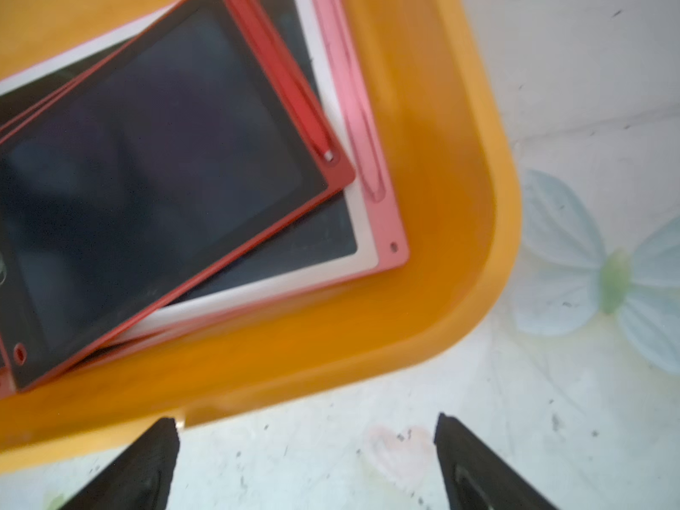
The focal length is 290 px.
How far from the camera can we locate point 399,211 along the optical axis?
16.0 centimetres

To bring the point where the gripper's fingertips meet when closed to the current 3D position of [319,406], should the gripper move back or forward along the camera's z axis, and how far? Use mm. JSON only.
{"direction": "forward", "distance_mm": 74}

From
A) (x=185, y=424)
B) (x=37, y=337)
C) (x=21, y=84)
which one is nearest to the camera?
(x=185, y=424)

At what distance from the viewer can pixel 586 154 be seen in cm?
17.7

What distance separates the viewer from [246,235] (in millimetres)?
153

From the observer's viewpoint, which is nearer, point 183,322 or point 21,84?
point 183,322

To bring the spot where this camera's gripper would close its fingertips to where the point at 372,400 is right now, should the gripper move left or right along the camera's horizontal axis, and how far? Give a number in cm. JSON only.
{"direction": "right", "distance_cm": 2.9}

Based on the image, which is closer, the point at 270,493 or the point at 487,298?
the point at 487,298

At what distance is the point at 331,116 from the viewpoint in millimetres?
161

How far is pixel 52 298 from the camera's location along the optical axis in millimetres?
155

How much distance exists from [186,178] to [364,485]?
0.195 metres

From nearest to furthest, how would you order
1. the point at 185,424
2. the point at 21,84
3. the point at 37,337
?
the point at 185,424
the point at 37,337
the point at 21,84

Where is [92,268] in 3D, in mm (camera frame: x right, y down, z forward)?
(-150, 8, 157)

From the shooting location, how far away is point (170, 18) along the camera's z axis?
170 mm

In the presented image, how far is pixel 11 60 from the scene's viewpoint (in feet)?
0.595

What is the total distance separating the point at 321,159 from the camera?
6.10 inches

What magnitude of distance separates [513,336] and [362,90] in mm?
151

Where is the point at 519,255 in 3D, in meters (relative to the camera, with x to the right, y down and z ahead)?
(0.098, 0.001, 0.172)

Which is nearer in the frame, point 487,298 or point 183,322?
point 487,298

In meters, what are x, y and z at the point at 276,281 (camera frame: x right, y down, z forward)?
(-0.036, 0.014, 0.153)

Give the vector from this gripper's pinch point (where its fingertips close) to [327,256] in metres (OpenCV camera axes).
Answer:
(0.003, -0.053, 0.062)

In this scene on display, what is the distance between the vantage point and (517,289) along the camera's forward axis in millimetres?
170

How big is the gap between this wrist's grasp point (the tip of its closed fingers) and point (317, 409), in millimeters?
80

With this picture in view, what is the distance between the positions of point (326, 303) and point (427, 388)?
7.4cm

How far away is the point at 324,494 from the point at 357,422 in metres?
0.043

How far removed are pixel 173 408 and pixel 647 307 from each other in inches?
9.19

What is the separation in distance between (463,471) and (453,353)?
93mm
